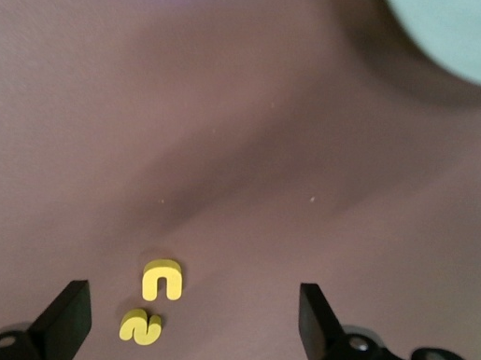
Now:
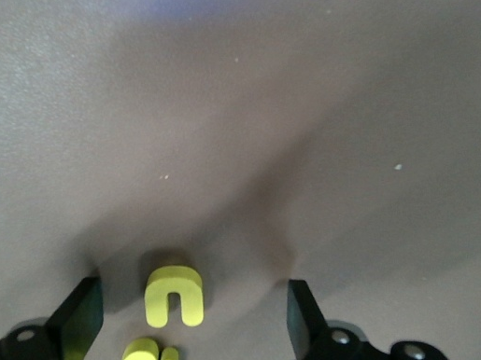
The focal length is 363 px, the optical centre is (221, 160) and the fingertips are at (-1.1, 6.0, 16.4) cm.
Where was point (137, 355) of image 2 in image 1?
[133, 320]
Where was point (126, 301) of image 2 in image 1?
[124, 284]
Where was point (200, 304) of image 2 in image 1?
[180, 285]
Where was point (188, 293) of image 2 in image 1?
[172, 277]
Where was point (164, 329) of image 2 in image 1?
[154, 302]
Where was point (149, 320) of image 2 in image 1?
[144, 296]
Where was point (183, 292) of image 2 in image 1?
[169, 277]
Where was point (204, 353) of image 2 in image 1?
[179, 319]
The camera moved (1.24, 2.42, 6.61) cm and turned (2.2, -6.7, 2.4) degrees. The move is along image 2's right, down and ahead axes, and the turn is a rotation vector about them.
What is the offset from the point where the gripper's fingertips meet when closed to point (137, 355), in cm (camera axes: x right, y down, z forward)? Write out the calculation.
Match in image 1: (133, 320)
Lens distortion: small
With the camera's turn undone = (133, 320) rotated by (-2.2, 6.7, -2.4) degrees = (183, 336)
Disparity in x = 183 - 137 = 46 px
Pixels from centre = 183 - 221 = -38 px
Depth = (focal length · move right - pixels from centre · move ahead) / disparity = (363 · 1.24 - (-38) · 6.61) / 46 = (450.12 - (-251.18)) / 46 = 701.3 / 46 = 15.2 cm
Right of the camera ≈ -3.6 cm
Down from the camera ≈ 8.3 cm
Offset = (right, down, depth) - fingertips = (-3.6, 8.3, 15.2) - (-1.1, 6.0, 16.4) = (-2.5, 2.3, -1.2) cm
Would the fingertips close on that exact spot? no
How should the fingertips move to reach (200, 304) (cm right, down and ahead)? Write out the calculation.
Match in image 1: (180, 285)
Lens distortion: small
With the camera's turn undone = (180, 285) rotated by (-2.2, 6.7, -2.4) degrees = (228, 301)
Disparity in x = 228 - 200 = 28 px
Pixels from centre = 228 - 221 = 7 px
Depth = (focal length · move right - pixels from centre · move ahead) / disparity = (363 · 1.24 - 7 · 6.61) / 28 = (450.12 - 46.27) / 28 = 403.85 / 28 = 14.4 cm
Right of the camera = (x - centre x) · depth / focal length = (200 - 221) · 14.4 / 363 = -0.8 cm
Down from the camera = (y - centre y) · depth / focal length = (304 - 160) · 14.4 / 363 = 5.7 cm
Offset = (right, down, depth) - fingertips = (-0.8, 5.7, 14.4) - (-1.1, 6.0, 16.4) = (0.3, -0.3, -2.0) cm
Would the fingertips close on that exact spot? yes
